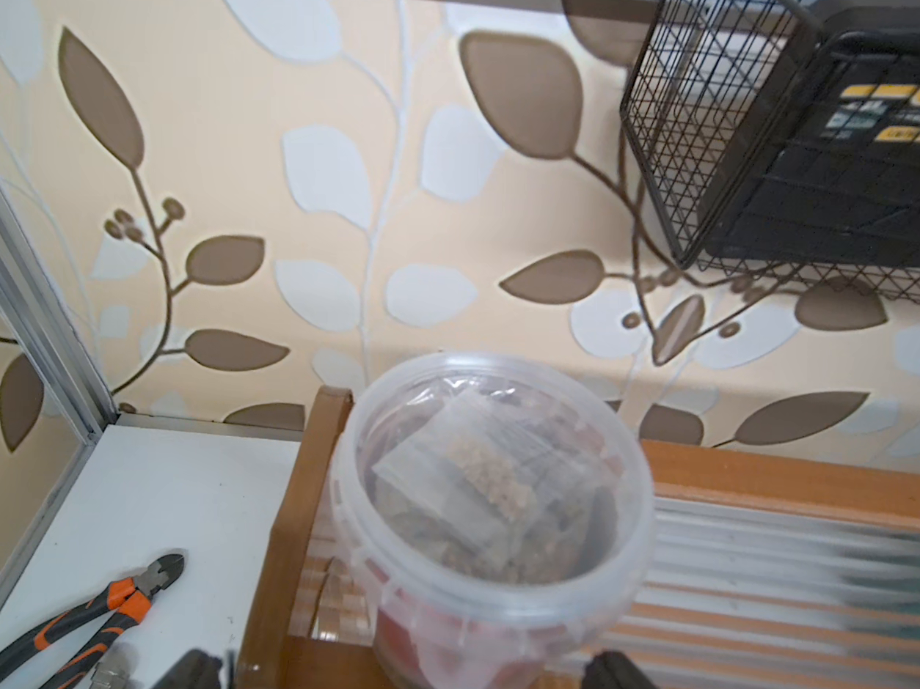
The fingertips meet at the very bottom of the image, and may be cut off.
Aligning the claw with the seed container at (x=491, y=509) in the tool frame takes 0.018 meters right and 0.021 meters up.
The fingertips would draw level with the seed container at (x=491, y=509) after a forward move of 0.022 meters.
